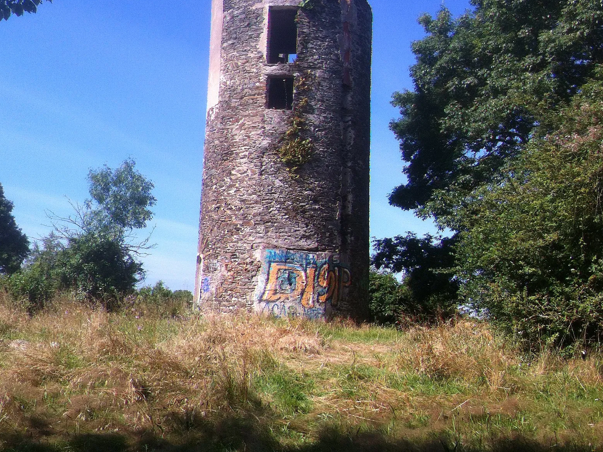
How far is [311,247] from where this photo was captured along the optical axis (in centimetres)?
1170

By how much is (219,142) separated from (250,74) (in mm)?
1586

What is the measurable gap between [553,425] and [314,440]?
2096 millimetres

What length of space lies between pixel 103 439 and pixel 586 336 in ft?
19.2

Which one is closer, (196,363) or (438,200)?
(196,363)

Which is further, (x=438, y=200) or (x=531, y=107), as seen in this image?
(x=438, y=200)

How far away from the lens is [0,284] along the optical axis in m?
13.1

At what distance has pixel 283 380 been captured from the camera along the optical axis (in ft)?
21.4

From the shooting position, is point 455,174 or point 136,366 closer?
point 136,366

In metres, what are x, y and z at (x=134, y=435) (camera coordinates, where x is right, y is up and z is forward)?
(-1.44, -1.80, 5.09)

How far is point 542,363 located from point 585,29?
27.6 feet

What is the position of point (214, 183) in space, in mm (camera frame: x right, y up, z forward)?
(-1851, 915, 12511)

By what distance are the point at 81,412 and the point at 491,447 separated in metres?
3.61

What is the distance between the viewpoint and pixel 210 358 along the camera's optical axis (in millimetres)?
6493

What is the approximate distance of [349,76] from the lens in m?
12.9

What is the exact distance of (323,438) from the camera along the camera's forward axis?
16.4 feet

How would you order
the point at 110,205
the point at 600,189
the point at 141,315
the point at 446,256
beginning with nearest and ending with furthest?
the point at 600,189 → the point at 141,315 → the point at 446,256 → the point at 110,205

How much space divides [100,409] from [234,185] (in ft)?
23.1

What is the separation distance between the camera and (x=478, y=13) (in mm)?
15197

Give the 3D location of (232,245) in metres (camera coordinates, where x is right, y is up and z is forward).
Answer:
(-1.38, -0.39, 11.83)

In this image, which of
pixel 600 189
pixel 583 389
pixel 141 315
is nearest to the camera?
pixel 583 389

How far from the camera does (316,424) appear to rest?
538 centimetres

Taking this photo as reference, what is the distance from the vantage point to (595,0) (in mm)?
11948
